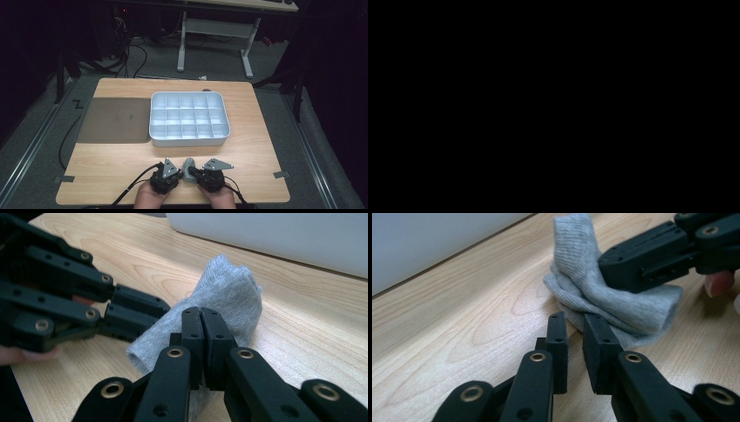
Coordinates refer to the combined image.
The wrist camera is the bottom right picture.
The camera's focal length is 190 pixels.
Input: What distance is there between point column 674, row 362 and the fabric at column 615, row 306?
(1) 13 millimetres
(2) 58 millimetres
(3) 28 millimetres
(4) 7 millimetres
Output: (2)
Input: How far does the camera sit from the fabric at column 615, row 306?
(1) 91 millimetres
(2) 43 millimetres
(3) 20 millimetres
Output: (1)
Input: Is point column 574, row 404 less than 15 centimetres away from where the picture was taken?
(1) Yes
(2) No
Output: (1)
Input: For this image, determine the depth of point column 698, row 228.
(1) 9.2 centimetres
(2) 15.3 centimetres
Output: (1)
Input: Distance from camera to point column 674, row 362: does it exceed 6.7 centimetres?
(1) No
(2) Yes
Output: (2)
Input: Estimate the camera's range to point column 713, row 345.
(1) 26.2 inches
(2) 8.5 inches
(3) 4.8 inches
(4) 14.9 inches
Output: (3)
